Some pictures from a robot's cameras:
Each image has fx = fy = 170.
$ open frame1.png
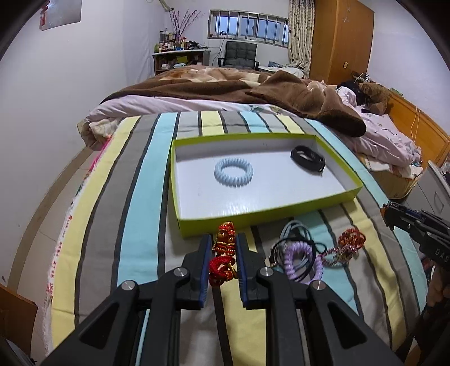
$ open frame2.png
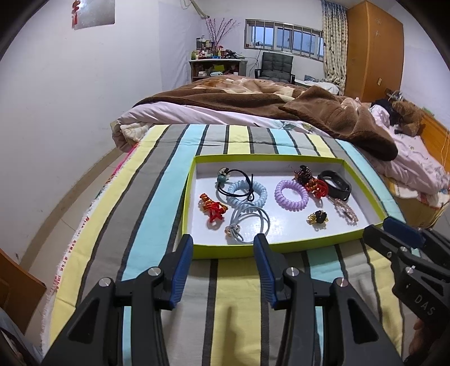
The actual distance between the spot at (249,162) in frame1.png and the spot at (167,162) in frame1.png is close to 13.0 cm.
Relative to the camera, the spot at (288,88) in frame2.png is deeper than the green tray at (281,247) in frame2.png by 72.6 cm.
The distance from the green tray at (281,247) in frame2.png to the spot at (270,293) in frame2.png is 9.7 cm.
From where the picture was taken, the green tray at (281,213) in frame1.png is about 18.5 cm away.
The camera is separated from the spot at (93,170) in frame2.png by 104.6 cm.
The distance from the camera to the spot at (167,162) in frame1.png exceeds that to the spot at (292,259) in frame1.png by 10.5 cm.
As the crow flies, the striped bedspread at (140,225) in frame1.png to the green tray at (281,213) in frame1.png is 16.1 cm.
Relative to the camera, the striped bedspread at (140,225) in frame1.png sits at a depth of 18.3 cm.
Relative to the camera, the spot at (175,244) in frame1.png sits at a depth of 17.1 cm.
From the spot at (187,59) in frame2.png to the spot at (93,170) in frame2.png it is 187.9 cm.
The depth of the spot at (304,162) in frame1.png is 26.9 cm.
